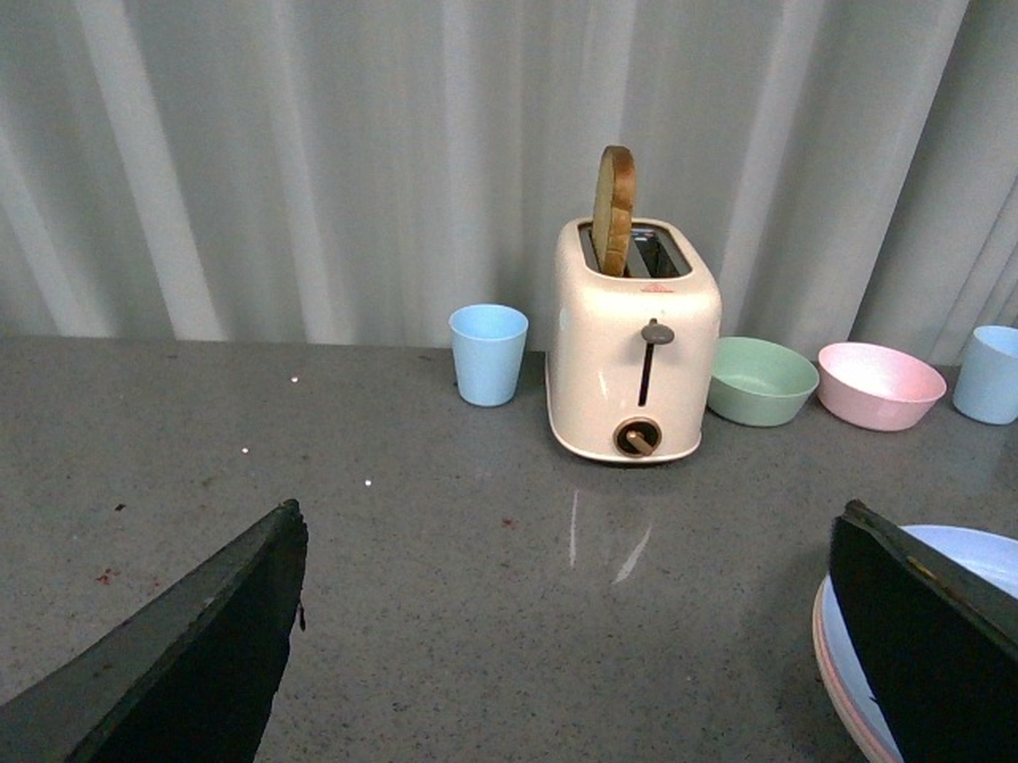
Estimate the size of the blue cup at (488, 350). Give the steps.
Actual size ~ 10.4 cm
Edges: (488, 304), (488, 406)
Size in pixels = 406 - 304 = 102 px
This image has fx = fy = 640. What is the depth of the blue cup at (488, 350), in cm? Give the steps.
Depth = focal length * actual size / size in pixels = 640 * 10.4 / 102 = 65.3 cm
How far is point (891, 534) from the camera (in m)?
0.088
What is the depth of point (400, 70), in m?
0.606
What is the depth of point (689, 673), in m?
0.388
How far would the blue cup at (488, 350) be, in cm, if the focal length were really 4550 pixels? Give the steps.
Depth = focal length * actual size / size in pixels = 4550 * 10.4 / 102 = 463.9 cm
